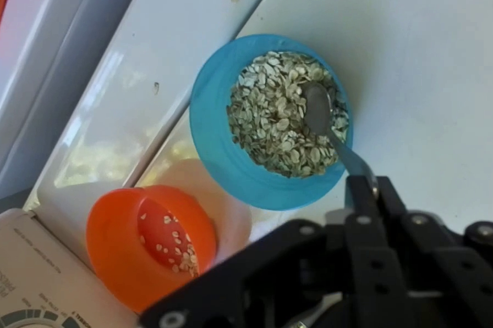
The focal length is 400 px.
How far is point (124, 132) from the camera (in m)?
0.374
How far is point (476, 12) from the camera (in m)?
0.252
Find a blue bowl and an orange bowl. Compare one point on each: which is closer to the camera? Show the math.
Blue bowl: pixel (273, 194), depth: about 30.7 cm
Orange bowl: pixel (125, 268), depth: about 38.4 cm
Comparison: 30.7 < 38.4
Answer: blue bowl
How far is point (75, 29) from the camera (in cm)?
40.4
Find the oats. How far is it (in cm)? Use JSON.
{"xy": [276, 126], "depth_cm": 29.4}
